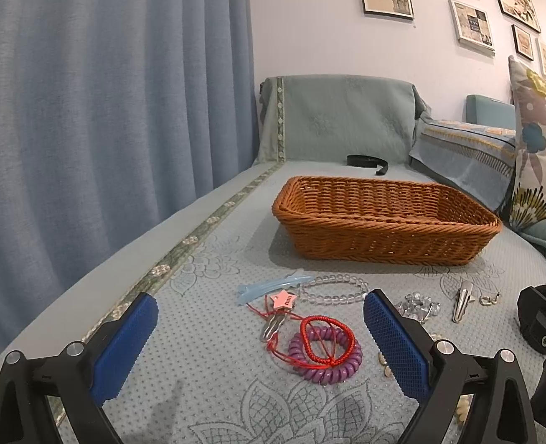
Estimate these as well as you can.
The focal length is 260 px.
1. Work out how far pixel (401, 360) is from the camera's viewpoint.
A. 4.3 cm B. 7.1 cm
B. 7.1 cm
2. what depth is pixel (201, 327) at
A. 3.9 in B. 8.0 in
B. 8.0 in
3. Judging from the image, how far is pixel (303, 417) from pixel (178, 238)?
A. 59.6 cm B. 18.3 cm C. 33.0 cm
C. 33.0 cm
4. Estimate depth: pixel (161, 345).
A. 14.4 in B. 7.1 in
B. 7.1 in
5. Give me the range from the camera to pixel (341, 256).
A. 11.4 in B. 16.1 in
A. 11.4 in
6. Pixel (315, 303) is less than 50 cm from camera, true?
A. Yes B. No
A. Yes
